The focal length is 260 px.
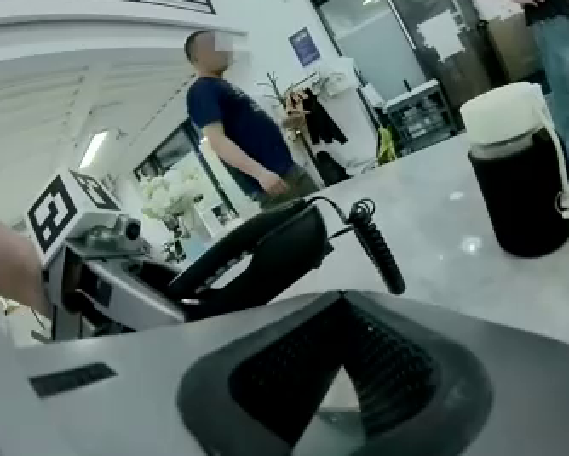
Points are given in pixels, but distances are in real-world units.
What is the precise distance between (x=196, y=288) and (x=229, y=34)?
3.414 metres

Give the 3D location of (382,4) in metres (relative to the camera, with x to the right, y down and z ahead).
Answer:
(1.019, -2.533, 2.058)

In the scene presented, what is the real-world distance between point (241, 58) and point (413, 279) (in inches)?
140.19

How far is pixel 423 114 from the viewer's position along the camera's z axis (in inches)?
98.50

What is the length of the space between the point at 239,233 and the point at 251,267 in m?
0.029

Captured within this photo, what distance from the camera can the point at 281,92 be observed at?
2.911 m

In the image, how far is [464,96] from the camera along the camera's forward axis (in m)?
2.168

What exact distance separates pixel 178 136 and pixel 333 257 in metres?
4.668

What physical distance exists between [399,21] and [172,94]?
324.0cm

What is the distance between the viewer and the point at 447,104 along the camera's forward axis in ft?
7.584

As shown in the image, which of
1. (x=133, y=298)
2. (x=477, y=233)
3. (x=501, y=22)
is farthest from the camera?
(x=501, y=22)

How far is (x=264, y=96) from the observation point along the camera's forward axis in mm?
2986

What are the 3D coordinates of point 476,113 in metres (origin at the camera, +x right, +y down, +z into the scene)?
(0.159, -0.090, 0.160)

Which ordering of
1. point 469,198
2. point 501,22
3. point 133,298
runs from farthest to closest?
point 501,22 > point 469,198 > point 133,298

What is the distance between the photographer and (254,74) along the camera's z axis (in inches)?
117.75

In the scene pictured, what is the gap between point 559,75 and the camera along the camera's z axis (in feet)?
2.185

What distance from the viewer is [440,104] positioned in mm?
2344

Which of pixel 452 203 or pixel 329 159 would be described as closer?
pixel 452 203

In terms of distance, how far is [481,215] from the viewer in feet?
0.877

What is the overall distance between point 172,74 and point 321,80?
6.065 ft

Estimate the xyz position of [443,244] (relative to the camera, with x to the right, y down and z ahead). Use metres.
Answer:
(0.186, 0.028, 0.275)

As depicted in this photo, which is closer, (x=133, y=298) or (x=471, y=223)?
(x=133, y=298)

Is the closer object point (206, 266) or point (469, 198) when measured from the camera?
point (206, 266)
